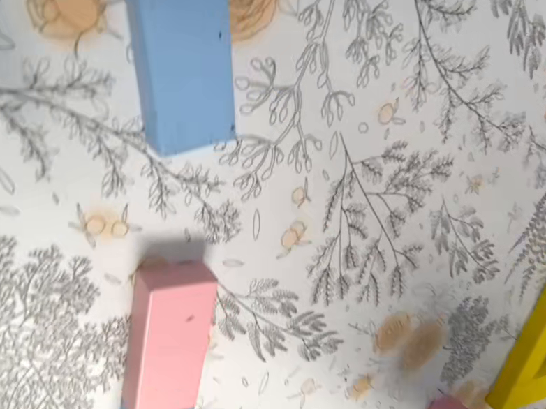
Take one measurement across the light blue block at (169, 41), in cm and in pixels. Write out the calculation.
Actual size ≈ 3.0 cm
Edge pixels: (132, 47), (229, 33)
Size in pixels = √((229 − 132)² + (47 − 33)²) = 98 px
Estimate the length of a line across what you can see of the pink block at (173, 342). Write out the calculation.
Actual size ≈ 3.2 cm
Edge pixels: (130, 338), (207, 346)
Size in pixels = √((207 − 130)² + (346 − 338)²) = 77 px
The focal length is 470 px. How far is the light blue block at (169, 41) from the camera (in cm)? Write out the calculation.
Depth = focal length × actual size / size in pixels = 470 × 3.0 / 98 = 14.4 cm
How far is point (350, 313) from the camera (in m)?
0.262
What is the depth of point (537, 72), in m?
0.262
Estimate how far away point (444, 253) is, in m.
0.287
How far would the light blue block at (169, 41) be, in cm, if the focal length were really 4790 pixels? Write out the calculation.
Depth = focal length × actual size / size in pixels = 4790 × 3.0 / 98 = 146.6 cm
